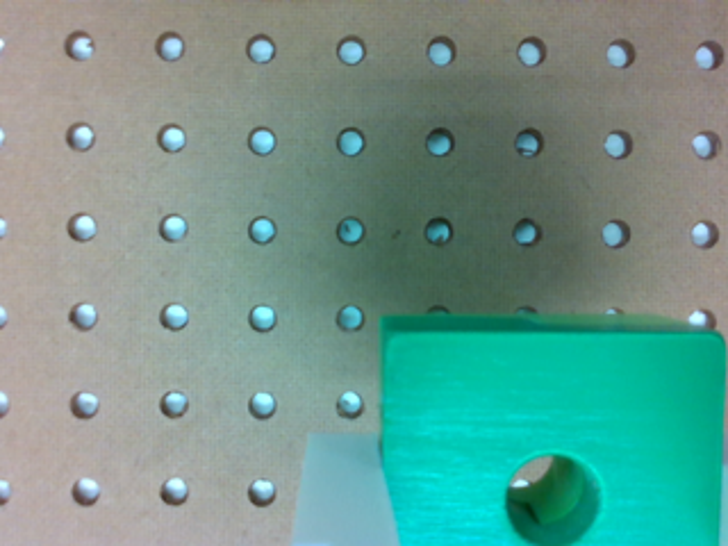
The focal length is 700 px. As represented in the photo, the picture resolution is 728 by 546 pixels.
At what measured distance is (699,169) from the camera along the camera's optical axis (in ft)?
0.655

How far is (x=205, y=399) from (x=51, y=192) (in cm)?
7.3

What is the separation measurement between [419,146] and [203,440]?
4.13 inches

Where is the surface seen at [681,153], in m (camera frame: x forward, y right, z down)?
(0.199, 0.089, -0.033)

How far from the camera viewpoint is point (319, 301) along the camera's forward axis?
20.1 centimetres

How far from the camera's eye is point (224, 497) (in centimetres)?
20.4

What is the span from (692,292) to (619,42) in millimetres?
74

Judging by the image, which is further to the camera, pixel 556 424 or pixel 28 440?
pixel 28 440

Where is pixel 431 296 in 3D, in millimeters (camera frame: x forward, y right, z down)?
(201, 19, 7)

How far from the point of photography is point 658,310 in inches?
7.95

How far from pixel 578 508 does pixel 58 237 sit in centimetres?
15.4

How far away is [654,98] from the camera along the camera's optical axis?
0.198 metres

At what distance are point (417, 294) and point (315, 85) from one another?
0.066 meters

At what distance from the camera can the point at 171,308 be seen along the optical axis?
201 mm

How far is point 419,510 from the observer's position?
0.119m

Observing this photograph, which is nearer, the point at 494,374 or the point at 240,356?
the point at 494,374

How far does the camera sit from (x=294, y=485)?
0.204m

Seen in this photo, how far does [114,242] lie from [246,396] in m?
0.058

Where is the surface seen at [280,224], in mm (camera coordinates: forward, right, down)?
(199, -24, -14)

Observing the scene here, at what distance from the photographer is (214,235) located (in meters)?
0.199

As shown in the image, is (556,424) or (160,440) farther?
(160,440)
